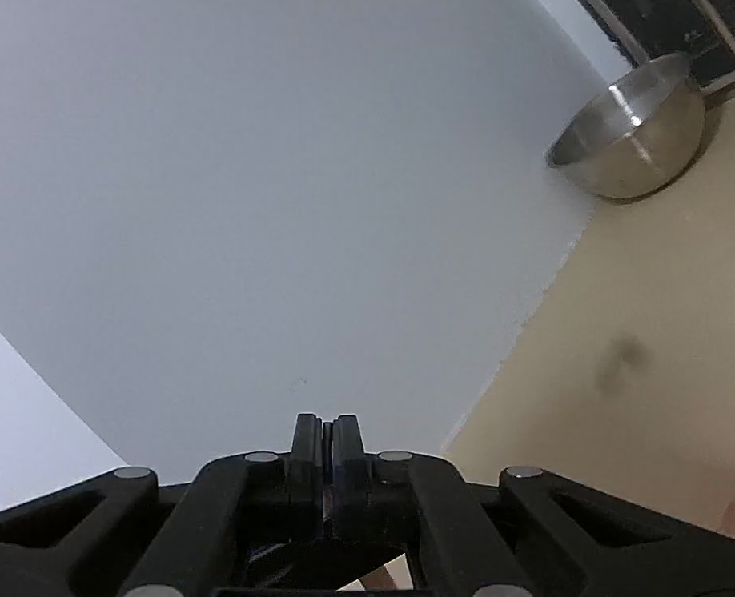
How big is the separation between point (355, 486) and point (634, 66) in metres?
0.843

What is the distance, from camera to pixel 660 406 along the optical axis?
0.373 metres

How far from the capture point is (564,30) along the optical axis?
31.47 inches

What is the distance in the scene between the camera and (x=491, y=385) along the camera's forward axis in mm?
590

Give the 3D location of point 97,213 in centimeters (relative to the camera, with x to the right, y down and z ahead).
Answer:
(-22.0, -7.0, 44.9)

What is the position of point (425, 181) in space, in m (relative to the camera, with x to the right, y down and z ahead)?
(0.062, -0.123, 0.618)

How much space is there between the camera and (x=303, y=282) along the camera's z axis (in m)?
0.527

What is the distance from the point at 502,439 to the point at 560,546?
1.483 ft

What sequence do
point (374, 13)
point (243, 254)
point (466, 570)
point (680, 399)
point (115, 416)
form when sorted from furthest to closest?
1. point (374, 13)
2. point (243, 254)
3. point (115, 416)
4. point (680, 399)
5. point (466, 570)

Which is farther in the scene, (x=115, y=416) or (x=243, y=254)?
(x=243, y=254)

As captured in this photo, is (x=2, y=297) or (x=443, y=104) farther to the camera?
(x=443, y=104)

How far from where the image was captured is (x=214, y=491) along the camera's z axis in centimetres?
8.0

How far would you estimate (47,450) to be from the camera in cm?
46.3

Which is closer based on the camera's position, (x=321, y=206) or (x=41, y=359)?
(x=41, y=359)

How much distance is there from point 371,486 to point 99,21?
21.37 inches

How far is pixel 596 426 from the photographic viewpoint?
41.1 centimetres

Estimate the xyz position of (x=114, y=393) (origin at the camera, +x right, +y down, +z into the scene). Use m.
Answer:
(-0.194, 0.074, 0.428)

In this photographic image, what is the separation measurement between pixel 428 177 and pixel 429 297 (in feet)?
0.429

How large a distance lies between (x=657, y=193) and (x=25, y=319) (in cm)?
65.4

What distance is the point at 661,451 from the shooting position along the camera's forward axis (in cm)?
33.6

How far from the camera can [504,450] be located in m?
0.476

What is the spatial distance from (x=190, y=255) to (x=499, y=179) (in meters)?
0.369

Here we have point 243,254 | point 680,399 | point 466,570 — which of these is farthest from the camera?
point 243,254
